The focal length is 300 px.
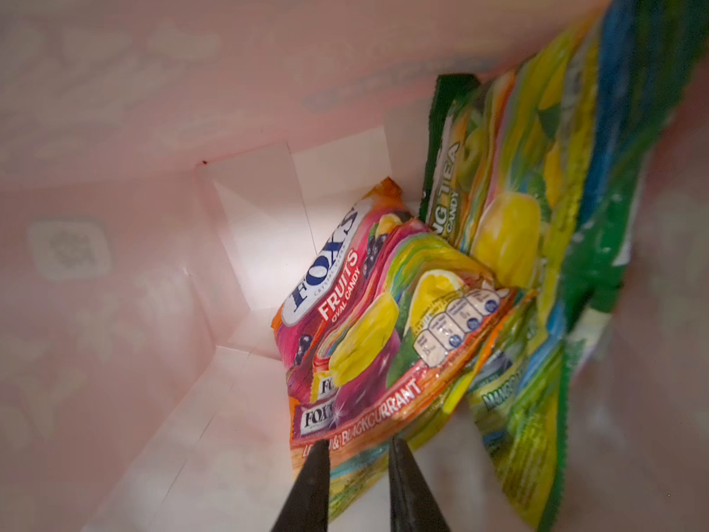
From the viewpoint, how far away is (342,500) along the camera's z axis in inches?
5.46

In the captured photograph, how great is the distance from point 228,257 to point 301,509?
0.759 ft

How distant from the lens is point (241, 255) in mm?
264

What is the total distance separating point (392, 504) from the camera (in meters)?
0.08

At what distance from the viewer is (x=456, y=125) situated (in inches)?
5.99

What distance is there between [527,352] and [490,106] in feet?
0.31

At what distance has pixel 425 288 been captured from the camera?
14.2 centimetres

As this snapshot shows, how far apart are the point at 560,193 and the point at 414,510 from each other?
0.287 feet

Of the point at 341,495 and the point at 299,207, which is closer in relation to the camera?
the point at 341,495

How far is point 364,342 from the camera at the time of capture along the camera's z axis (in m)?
0.16

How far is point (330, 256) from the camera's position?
0.695 feet

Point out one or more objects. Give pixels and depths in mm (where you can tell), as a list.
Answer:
- blurred green packet [593,240]
- green tea packet [450,184]: 155 mm

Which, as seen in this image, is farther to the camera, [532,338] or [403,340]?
[403,340]

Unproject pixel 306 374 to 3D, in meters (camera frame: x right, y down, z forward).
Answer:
(-0.031, 0.067, 0.191)

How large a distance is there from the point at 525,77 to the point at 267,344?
0.23 meters

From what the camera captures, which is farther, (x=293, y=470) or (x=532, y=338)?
(x=293, y=470)

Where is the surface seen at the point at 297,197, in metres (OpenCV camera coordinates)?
(-0.043, -0.047, 0.228)

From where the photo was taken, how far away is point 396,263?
6.28 inches
